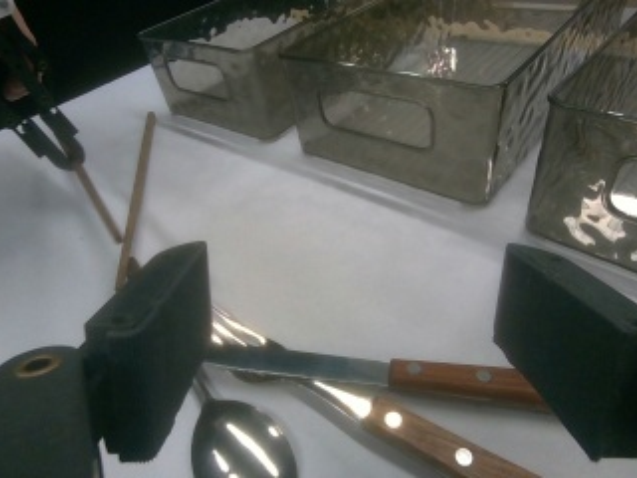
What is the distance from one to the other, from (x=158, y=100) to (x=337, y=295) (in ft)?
1.136

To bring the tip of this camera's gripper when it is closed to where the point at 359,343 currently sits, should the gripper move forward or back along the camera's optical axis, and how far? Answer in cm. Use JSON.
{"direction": "forward", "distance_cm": 9.3}

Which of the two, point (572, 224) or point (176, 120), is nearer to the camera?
point (572, 224)

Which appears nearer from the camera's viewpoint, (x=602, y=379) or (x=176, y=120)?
(x=602, y=379)

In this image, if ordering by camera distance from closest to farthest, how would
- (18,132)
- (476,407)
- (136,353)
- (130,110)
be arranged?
1. (136,353)
2. (476,407)
3. (18,132)
4. (130,110)

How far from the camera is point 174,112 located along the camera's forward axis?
16.92 inches

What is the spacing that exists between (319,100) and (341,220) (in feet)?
0.272

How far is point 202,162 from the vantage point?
0.353 m

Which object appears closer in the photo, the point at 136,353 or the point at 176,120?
the point at 136,353

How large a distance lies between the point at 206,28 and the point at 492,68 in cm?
28.4

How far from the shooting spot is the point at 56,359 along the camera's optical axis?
0.062 m

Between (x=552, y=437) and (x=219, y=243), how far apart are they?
0.659 ft

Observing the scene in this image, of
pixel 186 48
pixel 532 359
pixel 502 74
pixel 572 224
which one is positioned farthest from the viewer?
pixel 502 74

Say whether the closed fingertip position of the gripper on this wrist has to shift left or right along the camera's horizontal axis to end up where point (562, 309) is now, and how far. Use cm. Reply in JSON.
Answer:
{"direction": "right", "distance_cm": 3.6}

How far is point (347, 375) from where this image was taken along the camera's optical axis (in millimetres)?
183

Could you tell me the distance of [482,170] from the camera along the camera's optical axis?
0.793 feet

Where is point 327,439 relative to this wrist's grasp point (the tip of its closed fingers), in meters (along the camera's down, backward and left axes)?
(0.072, -0.062, 0.004)

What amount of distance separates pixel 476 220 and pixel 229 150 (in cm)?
20.8

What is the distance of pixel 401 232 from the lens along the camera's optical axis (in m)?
0.257

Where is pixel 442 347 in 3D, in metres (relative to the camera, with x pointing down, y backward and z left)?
(0.049, -0.197, -0.057)

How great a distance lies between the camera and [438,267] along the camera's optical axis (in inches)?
9.15

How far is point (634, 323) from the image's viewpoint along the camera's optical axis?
0.214ft

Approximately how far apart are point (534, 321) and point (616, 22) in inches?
15.03

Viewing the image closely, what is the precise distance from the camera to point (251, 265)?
25.5 cm

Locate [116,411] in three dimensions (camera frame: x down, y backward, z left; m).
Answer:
(0.026, -0.065, 0.031)

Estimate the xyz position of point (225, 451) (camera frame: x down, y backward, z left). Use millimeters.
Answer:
(86, -174, 38)

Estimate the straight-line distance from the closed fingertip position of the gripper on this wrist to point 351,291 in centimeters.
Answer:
11.9
